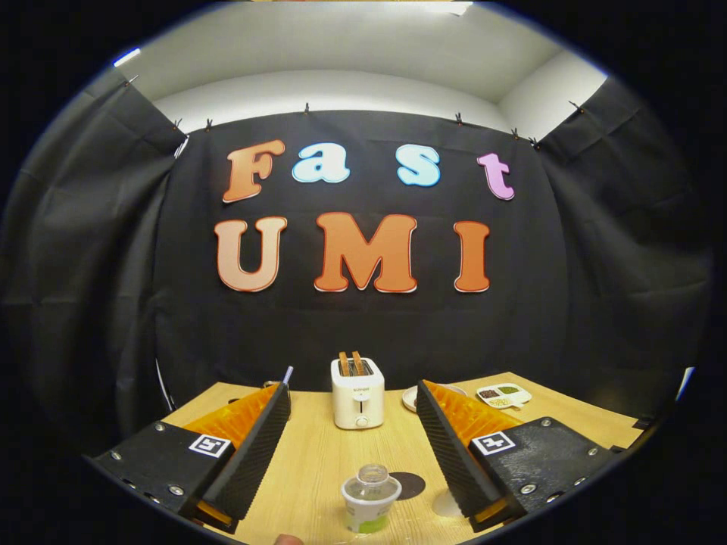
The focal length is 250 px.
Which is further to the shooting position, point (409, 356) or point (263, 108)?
point (263, 108)

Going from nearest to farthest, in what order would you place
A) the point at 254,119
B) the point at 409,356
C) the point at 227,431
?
the point at 227,431 → the point at 409,356 → the point at 254,119

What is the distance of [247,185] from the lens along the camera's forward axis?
841 mm

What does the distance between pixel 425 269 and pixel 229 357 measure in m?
0.78

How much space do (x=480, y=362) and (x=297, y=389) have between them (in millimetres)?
670

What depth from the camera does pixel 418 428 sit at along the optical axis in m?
0.46

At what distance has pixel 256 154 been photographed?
872 mm

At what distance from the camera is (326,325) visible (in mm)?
766

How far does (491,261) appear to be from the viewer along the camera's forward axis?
880mm

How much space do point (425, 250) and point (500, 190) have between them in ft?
1.84

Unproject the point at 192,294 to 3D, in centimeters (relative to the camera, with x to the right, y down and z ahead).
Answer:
(-62.0, 8.4, 74.8)

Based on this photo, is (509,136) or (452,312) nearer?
(452,312)

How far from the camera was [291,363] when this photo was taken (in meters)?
0.74

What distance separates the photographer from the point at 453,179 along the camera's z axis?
3.049 ft

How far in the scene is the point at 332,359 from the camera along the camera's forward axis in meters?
0.75

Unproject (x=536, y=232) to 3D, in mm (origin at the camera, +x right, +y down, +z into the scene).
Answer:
(816, -223, 951)

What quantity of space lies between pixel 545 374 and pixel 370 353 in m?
0.87

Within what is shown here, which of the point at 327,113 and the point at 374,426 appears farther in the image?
the point at 327,113

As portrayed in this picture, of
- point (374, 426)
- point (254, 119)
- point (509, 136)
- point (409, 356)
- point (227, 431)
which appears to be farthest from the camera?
point (509, 136)

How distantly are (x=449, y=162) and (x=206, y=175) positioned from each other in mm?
1055

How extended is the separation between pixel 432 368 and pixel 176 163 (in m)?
1.51

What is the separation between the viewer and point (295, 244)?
0.81 metres

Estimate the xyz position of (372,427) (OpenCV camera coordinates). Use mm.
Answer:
(24, 397, 454)
